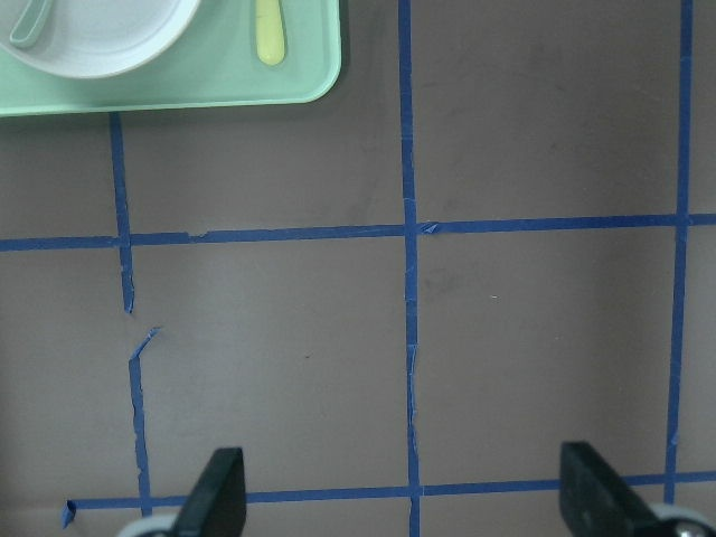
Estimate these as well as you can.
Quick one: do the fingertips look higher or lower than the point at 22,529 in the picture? Higher
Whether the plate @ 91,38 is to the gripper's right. Nope
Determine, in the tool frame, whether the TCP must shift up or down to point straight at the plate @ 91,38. Up
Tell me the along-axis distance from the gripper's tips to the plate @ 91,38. 11.0 inches
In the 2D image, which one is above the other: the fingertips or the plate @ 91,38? The plate @ 91,38
